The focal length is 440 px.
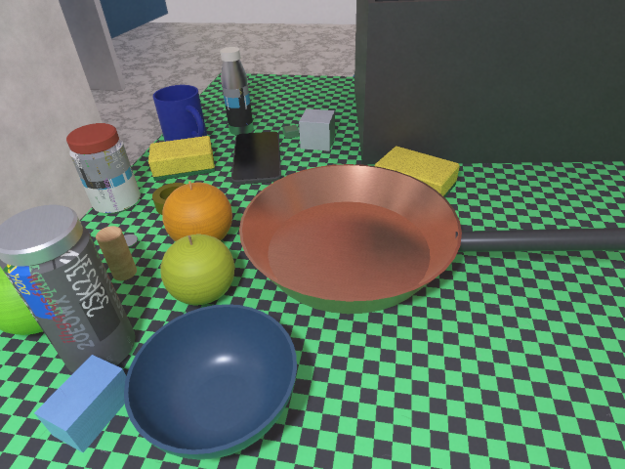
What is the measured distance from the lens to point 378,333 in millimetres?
422

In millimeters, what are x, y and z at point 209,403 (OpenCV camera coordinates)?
(-86, 140, 368)

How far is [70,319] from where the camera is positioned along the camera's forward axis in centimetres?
34.5

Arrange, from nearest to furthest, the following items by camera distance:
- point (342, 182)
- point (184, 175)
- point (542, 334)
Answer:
1. point (542, 334)
2. point (342, 182)
3. point (184, 175)

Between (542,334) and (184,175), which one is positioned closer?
(542,334)

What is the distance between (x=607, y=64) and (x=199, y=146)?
1.830 feet

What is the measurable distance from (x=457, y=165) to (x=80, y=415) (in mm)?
504

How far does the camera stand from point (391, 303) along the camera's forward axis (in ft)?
1.40

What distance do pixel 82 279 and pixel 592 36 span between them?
0.62 m

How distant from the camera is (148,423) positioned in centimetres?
32.9

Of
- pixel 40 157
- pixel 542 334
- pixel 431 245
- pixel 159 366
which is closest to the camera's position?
pixel 159 366

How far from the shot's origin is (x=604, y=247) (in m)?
0.42

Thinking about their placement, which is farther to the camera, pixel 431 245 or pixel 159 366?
pixel 431 245

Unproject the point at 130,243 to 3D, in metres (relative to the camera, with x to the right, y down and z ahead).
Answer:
(-0.221, 0.011, 0.536)

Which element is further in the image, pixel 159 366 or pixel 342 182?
pixel 342 182

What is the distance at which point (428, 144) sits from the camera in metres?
0.64

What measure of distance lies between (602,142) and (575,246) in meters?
0.29

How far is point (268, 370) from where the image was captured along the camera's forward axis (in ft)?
1.25

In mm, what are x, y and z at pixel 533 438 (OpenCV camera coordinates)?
(170, 156, 340)

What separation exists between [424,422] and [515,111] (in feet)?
1.47

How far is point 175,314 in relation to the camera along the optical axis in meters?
0.45

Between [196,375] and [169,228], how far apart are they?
0.18m

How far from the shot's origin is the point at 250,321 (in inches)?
15.32
